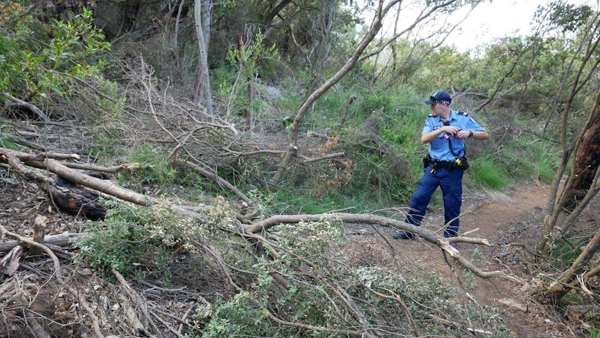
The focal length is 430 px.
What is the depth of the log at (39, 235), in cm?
280.5
